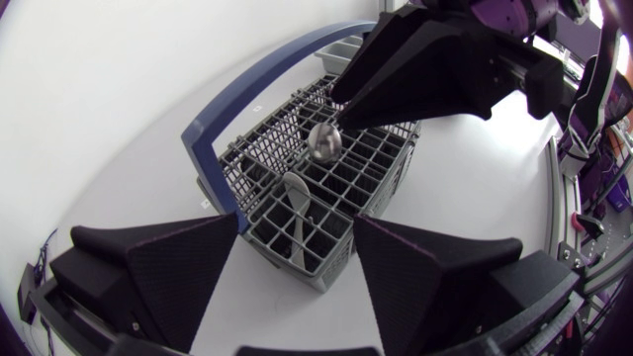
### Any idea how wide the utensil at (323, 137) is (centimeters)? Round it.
3 cm

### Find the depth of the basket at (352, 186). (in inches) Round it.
7 in

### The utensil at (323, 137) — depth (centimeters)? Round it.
18 cm

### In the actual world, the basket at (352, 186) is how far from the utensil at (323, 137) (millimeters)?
45 mm

